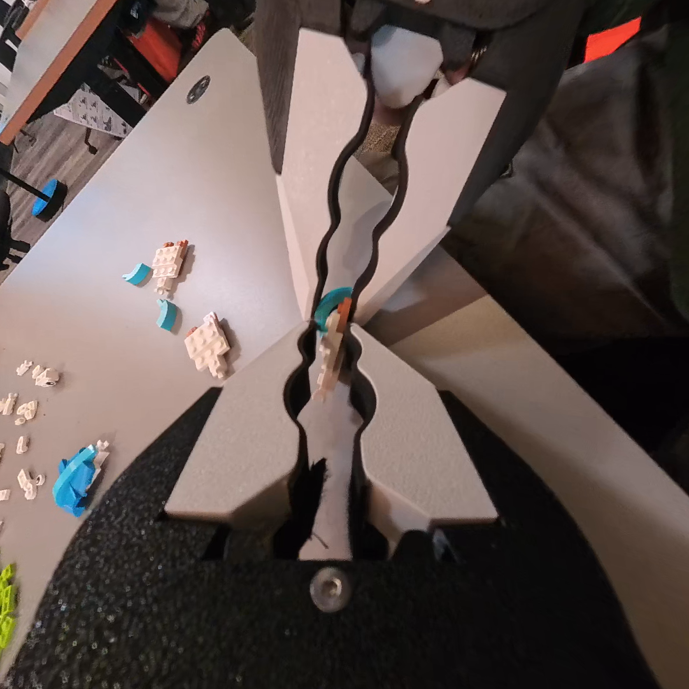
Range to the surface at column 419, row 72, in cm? 12.6 cm
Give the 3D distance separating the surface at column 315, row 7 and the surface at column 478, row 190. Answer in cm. 7.4 cm
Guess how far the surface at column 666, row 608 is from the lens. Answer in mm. 90 mm
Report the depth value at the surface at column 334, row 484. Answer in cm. 14.2 cm
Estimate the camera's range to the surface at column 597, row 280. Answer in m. 0.249 m
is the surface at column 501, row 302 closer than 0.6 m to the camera yep
